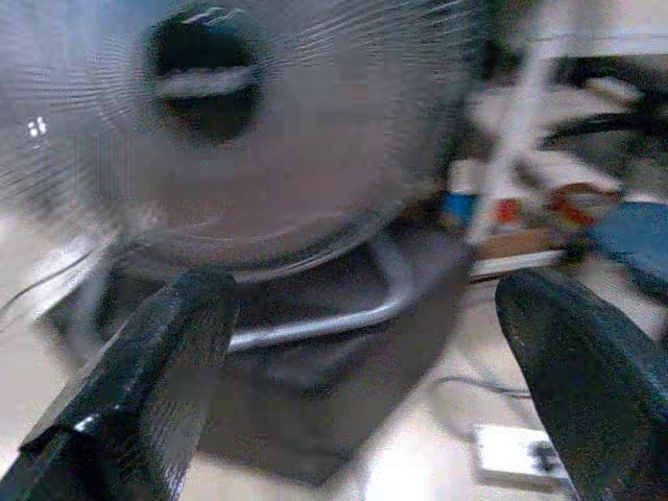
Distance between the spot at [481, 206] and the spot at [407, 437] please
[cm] 46.1 centimetres
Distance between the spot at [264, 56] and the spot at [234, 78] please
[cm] 3.2 centimetres
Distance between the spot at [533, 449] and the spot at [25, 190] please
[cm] 80.1 centimetres
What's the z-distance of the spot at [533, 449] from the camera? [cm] 71.6 centimetres
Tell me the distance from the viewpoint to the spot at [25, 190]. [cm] 40.1 centimetres
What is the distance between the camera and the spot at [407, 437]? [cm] 78.1 centimetres
